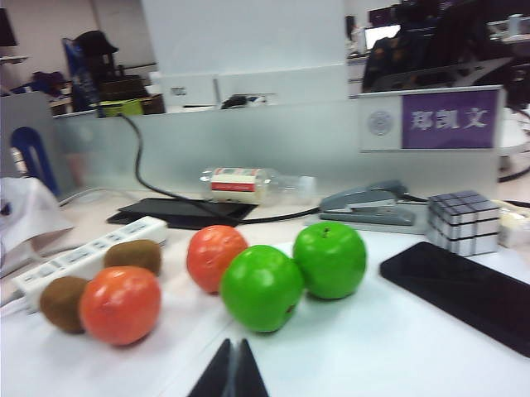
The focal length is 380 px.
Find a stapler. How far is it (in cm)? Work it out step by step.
Pixel: (379, 207)
Edge pixels: (371, 229), (375, 184)
Apparent size = √((375 - 371)² + (229 - 184)²) = 45 px
Real size ≈ 6.4 cm
Distance = focal length · real size / apparent size = 380 · 6.4 / 45 = 54.0 cm
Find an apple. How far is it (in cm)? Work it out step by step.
Pixel: (328, 250)
Edge pixels: (330, 222), (330, 298)
Apparent size = 298 - 222 = 76 px
Real size ≈ 7.9 cm
Distance = focal length · real size / apparent size = 380 · 7.9 / 76 = 39.5 cm
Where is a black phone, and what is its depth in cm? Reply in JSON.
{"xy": [483, 297], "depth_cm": 35.6}
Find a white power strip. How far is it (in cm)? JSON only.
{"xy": [84, 262], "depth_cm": 49.1}
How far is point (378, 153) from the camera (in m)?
0.585
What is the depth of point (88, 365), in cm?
36.5
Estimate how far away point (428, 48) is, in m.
1.361
